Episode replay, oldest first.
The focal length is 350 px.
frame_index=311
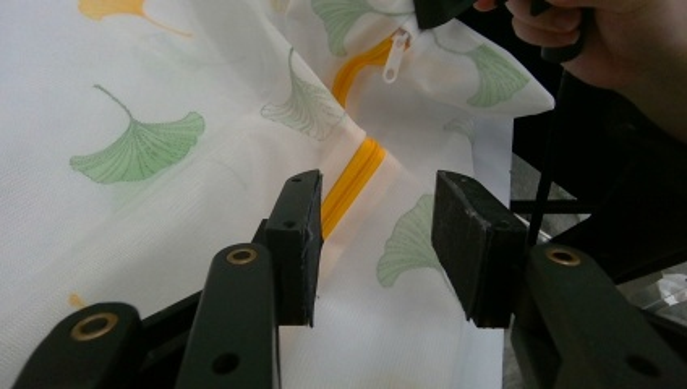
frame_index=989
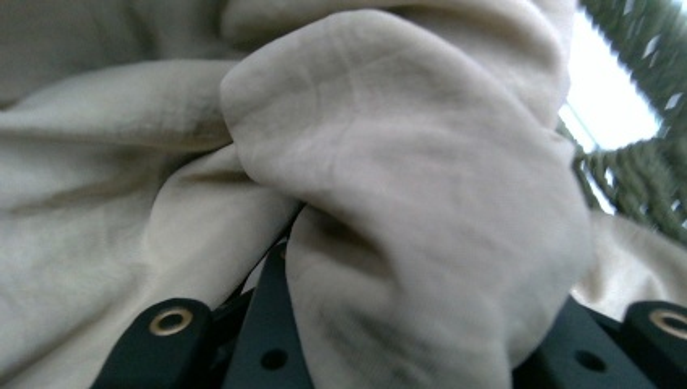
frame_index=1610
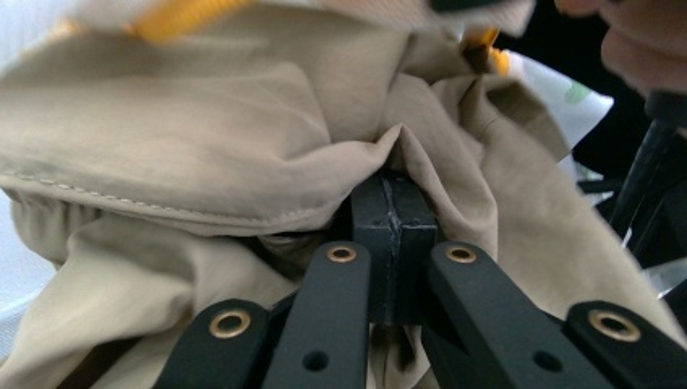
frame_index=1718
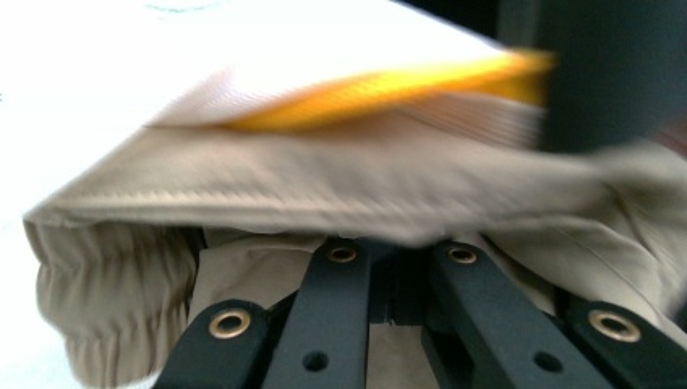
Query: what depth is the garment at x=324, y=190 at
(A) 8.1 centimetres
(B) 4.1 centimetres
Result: A
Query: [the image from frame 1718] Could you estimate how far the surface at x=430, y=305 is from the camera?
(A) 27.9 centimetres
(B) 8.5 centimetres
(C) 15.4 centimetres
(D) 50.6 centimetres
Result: B
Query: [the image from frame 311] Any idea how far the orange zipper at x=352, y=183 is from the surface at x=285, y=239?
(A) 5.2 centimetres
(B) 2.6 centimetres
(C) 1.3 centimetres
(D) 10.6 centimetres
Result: D
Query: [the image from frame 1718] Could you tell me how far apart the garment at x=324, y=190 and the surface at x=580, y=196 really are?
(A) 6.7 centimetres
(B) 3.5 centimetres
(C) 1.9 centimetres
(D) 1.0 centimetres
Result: A
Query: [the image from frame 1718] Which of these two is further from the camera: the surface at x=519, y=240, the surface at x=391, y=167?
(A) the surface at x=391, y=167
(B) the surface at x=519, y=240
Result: B
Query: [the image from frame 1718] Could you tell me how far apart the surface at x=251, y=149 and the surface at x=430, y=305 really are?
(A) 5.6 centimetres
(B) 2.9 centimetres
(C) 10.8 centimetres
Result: A
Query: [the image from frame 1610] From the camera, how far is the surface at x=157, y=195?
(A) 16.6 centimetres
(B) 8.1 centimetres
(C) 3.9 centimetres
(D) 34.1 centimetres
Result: B
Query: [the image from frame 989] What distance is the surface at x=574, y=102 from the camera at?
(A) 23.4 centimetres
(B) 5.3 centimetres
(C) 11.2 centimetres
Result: A
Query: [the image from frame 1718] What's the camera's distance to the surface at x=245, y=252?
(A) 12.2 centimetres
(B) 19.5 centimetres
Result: A
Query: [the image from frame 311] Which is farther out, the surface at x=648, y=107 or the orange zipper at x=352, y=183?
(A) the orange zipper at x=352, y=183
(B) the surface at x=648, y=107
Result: B
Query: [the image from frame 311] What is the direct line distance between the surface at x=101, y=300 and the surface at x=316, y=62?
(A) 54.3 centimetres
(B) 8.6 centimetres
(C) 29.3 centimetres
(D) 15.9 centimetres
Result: D
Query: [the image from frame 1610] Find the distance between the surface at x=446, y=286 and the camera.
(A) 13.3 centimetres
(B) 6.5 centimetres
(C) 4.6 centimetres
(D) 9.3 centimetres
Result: B
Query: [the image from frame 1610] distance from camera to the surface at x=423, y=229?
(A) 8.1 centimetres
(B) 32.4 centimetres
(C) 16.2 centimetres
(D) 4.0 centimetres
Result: A
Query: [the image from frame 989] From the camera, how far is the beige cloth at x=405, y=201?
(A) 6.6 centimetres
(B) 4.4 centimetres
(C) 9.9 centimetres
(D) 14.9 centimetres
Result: A
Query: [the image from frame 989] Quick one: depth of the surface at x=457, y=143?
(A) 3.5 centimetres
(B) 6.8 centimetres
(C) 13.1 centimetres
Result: B
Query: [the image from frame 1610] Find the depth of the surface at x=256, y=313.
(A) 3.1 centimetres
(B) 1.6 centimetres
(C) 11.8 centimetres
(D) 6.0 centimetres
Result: D
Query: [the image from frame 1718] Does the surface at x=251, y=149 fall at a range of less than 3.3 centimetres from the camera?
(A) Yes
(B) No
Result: B
